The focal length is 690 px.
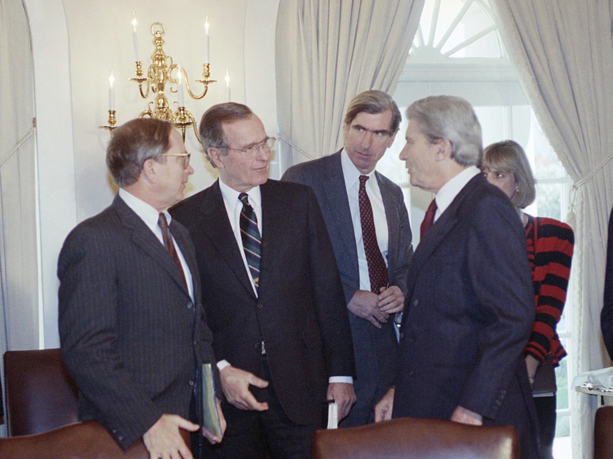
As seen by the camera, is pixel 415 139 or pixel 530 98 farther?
pixel 530 98

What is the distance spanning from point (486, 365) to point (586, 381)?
83.3 inches

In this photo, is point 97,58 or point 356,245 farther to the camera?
point 97,58

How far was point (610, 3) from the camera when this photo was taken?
4402mm

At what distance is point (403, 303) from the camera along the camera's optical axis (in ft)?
8.78

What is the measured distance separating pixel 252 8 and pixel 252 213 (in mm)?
1868

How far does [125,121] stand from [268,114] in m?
0.80

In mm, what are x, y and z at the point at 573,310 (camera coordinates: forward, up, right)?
(4388, -524, 1718)

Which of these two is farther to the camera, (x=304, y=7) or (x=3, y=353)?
(x=304, y=7)

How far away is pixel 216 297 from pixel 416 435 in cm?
101

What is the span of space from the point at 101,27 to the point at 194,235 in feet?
6.07

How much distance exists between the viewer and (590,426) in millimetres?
4259

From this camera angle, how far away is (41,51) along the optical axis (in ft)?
12.0

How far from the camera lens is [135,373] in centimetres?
189

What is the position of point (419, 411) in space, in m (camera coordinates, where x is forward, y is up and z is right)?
(1.96, -0.52, 0.32)

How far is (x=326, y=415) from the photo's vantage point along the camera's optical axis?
8.05 feet

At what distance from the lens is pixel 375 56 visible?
13.3ft

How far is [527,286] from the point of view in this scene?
1820mm

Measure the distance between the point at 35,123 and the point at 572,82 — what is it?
3.23m

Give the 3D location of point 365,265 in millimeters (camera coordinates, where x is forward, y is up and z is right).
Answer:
(2883, -154, 247)

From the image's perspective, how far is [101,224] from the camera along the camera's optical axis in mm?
1889

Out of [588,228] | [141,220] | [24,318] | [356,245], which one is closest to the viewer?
[141,220]

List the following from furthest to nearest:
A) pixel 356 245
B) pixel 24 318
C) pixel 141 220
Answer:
pixel 24 318 > pixel 356 245 > pixel 141 220
